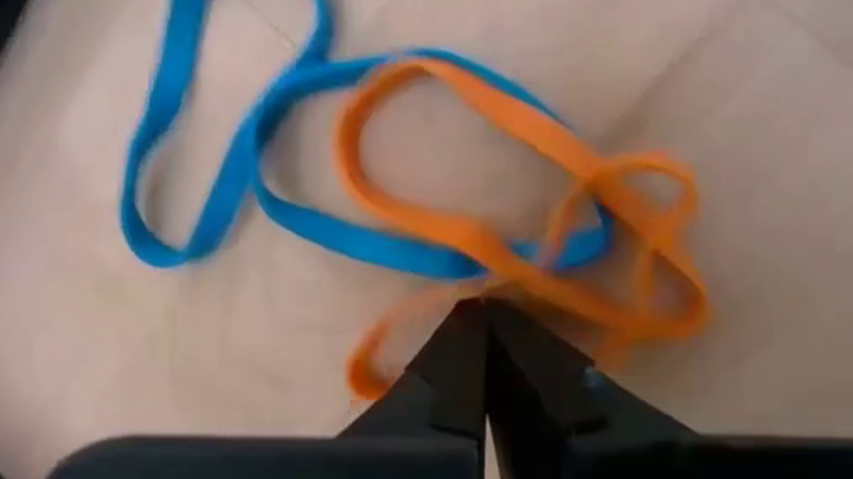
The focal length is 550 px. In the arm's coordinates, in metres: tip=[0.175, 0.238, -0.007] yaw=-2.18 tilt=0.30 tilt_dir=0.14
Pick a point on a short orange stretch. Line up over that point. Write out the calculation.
Short orange stretch: at (635, 323)
Where the gripper would land: (485, 331)
Gap right in the picture ≈ 0.027 m
Gap up in the picture ≈ 0.005 m
Picture right, in the arm's axes = (cos(yaw), sin(yaw)) = (cos(-2.18), sin(-2.18)) = (-0.572, -0.820)
Picture up, in the arm's axes = (-sin(yaw), cos(yaw)) = (0.820, -0.572)
Move = gap right × picture right + gap up × picture up = 0.027 × (-0.572, -0.820) + 0.005 × (0.820, -0.572) = (-0.011, -0.025) m
New position = tip + move = (0.175, 0.238) + (-0.011, -0.025) = (0.164, 0.213) m
Length of the move = √((-0.011)² + (-0.025)²) = 0.027 m
Lined up before moving (within 0.02 m)? 0.027 ≥ 0.02, so no
